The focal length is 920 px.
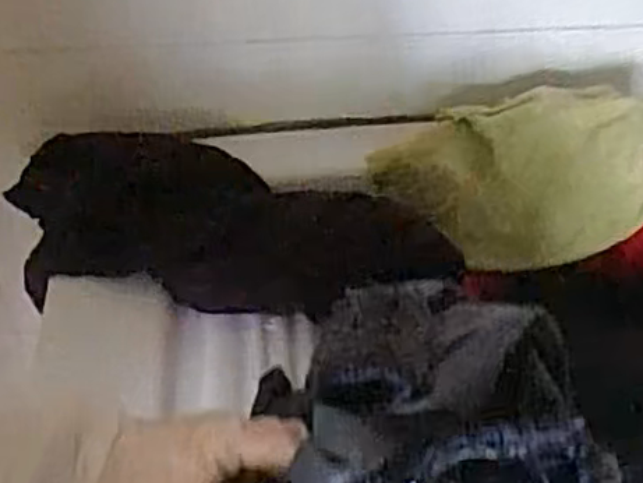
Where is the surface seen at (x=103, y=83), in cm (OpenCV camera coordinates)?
(-15.5, -11.3, 65.0)

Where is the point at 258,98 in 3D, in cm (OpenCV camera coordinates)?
(-4.6, -10.5, 67.1)

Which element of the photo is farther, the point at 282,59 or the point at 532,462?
the point at 282,59

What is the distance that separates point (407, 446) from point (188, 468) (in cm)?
9.5

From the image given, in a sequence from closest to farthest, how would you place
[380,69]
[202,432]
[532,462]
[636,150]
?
[532,462], [202,432], [636,150], [380,69]

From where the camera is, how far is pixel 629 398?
0.596 meters

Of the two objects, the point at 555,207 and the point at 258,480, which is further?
the point at 555,207

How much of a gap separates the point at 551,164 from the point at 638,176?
5.6 cm

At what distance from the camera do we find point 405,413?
13.77 inches

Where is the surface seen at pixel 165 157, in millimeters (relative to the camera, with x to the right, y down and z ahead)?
(-106, -57, 623)

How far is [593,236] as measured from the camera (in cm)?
61.9

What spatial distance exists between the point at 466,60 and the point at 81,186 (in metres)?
0.286

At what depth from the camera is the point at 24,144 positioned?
0.666 m

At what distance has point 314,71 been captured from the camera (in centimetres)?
66.0

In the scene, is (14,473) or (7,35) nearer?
(14,473)

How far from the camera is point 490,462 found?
337mm

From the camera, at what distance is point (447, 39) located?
0.646 m

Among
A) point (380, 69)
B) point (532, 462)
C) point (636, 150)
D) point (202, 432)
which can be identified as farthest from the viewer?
point (380, 69)

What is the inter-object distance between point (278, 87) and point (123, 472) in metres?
0.358

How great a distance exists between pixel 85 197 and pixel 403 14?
252mm

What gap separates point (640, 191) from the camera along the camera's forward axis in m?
0.604

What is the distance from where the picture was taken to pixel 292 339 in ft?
1.998

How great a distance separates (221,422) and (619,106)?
0.365m
